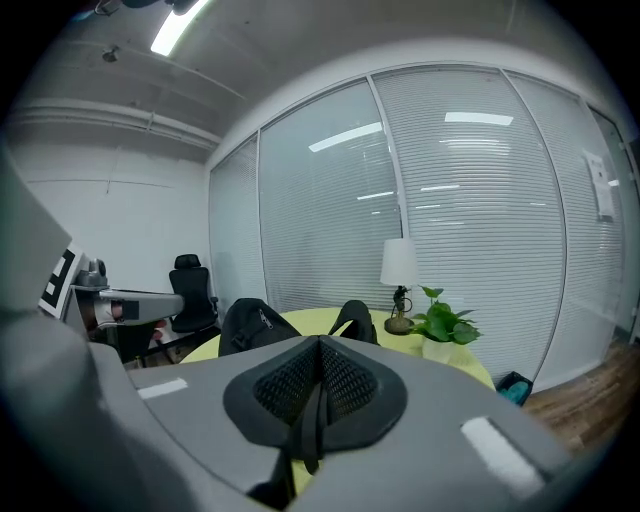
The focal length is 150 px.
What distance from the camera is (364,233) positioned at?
856mm

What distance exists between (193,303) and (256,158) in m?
1.808

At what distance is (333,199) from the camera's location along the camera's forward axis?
3.059ft

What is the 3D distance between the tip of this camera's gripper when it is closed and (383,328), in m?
0.648

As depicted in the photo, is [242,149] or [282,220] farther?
[242,149]

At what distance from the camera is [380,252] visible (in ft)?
2.689

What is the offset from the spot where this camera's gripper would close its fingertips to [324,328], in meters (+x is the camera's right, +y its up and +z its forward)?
(0.026, -0.296, 0.585)

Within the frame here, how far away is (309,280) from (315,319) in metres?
0.312

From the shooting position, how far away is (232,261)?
1.509 metres

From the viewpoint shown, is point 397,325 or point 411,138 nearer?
point 397,325

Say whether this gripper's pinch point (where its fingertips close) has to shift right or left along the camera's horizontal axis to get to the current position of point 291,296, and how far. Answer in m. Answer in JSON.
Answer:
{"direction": "left", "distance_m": 0.219}

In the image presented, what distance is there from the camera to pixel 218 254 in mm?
1659

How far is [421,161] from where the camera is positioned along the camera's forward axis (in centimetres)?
66.7

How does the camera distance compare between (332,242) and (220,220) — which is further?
(220,220)

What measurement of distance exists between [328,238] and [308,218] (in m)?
0.209

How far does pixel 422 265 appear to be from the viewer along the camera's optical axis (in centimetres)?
71.6

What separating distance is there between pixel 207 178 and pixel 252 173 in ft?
3.704

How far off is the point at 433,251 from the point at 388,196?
1.270ft

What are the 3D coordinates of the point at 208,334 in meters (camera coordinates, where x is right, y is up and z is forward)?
(-1.580, -1.099, 1.702)

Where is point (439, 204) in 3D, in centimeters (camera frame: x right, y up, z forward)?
(62.5, 27.5, 65.1)

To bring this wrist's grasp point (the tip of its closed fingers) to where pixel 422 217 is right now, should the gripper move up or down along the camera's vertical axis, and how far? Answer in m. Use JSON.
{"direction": "up", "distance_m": 0.261}

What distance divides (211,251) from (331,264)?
1.718 metres

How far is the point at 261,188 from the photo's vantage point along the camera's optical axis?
4.035ft

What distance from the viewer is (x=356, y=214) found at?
0.871 m

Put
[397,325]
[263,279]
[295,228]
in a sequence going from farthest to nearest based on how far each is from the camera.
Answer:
[263,279], [295,228], [397,325]

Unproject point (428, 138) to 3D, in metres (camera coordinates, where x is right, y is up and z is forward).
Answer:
(0.621, 0.681, 0.625)

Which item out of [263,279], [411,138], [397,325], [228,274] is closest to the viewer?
[397,325]
